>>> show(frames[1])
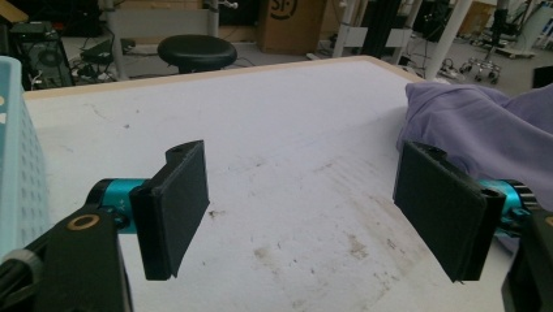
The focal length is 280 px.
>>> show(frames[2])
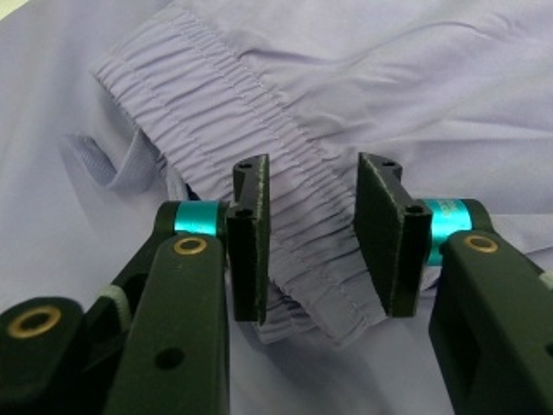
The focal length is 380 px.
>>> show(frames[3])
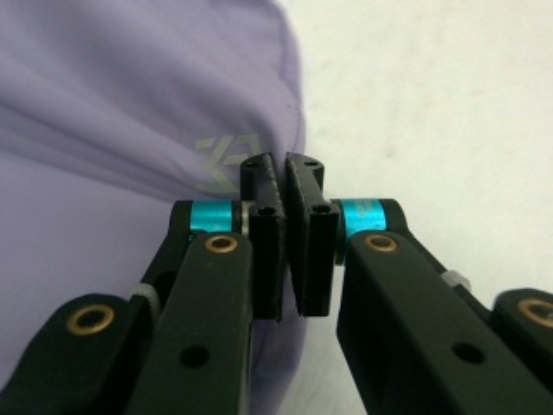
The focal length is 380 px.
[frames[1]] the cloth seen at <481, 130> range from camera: 28 cm
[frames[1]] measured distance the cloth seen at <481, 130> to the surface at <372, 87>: 24 cm
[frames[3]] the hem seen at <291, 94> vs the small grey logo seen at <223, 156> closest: The small grey logo
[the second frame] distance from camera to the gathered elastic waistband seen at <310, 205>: 12 cm
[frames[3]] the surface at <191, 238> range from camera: 9 cm
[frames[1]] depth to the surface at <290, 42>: 259 cm
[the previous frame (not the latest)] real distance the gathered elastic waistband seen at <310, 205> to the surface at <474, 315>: 7 cm
